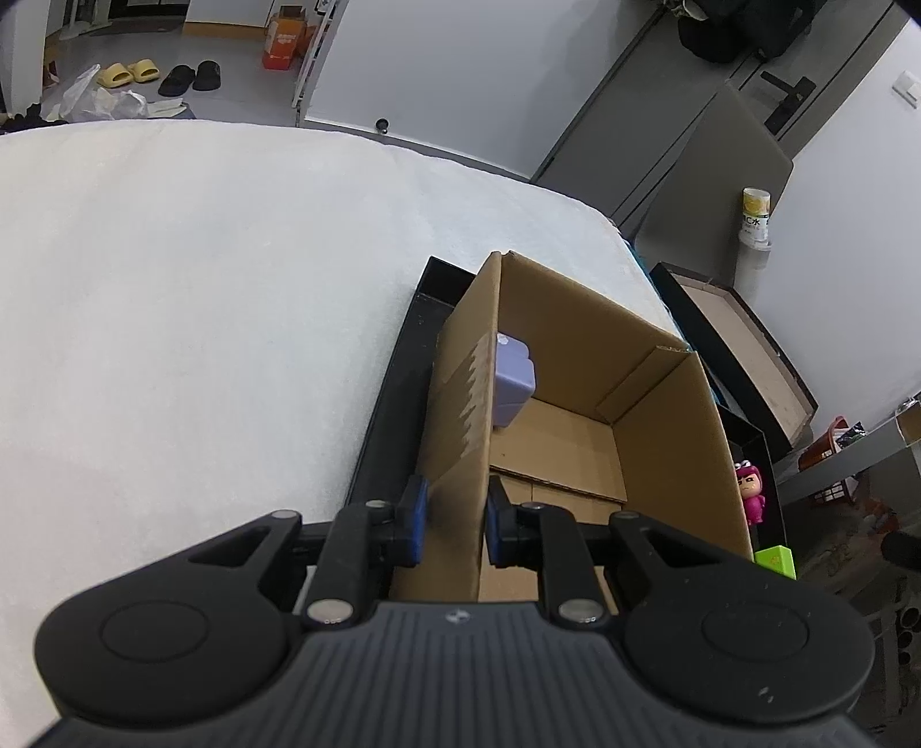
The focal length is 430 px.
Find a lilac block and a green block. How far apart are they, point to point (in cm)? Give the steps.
Lilac block: pixel (516, 382), depth ≈ 22.1 cm
Green block: pixel (778, 559), depth ≈ 26.9 cm
Offset across the image ≈ 29.0 cm
Depth offset = 26.9 − 22.1 = 4.8 cm
Distance = √(offset across the image² + depth offset²) = √(29.0² + 4.8²) = 29.4 cm
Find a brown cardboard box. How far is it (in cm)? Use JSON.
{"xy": [619, 424], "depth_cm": 28.9}
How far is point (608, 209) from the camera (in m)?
1.196
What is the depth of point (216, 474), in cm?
17.8
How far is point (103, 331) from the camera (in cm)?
18.1
